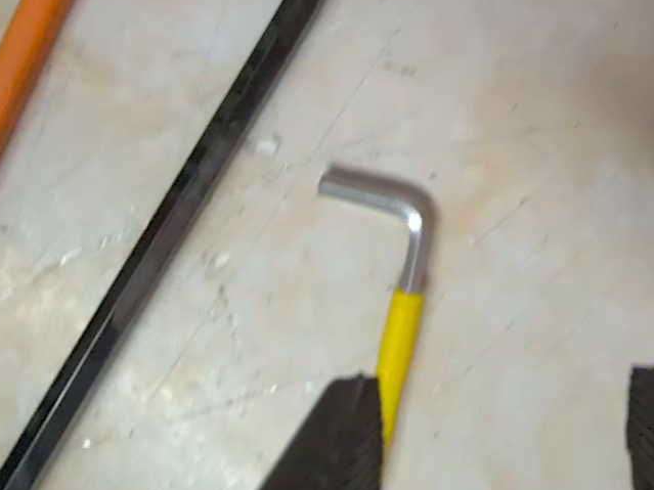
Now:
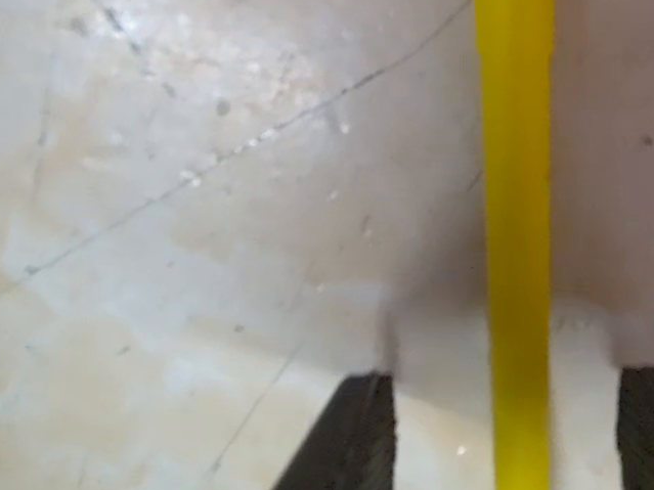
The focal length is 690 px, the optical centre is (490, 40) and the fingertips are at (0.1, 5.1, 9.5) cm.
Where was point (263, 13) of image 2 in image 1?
[291, 333]
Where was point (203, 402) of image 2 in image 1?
out of view
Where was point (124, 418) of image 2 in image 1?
out of view
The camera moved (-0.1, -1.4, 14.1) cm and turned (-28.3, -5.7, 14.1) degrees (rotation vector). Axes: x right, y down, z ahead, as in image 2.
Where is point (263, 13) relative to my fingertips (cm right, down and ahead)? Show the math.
Match in image 1: (291, 333)
Lens distortion: small, but non-square pixels can throw off triangulation
Estimated depth ≈ 8.6 cm
Right of the camera = (x - centre x) * depth / focal length = (263 - 490) * 8.6 / 690 = -2.8 cm
Down from the camera = (y - centre y) * depth / focal length = (13 - 40) * 8.6 / 690 = -0.3 cm
Offset = (right, down, depth) - fingertips = (-2.8, -0.3, 8.6) - (0.1, 5.1, 9.5) = (-2.9, -5.4, -0.9) cm
If I closed now, would that point be between the fingertips? no
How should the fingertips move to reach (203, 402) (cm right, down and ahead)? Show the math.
Match in image 1: out of view, so can't triangulate
Estimated depth ≈ 10.5 cm
Right of the camera ≈ -4.4 cm
Down from the camera ≈ 5.2 cm
Offset = (right, down, depth) - fingertips = (-4.4, 5.2, 10.5) - (0.1, 5.1, 9.5) = (-4.5, 0.1, 1.0) cm
If I closed now, would that point be between the fingertips? maybe
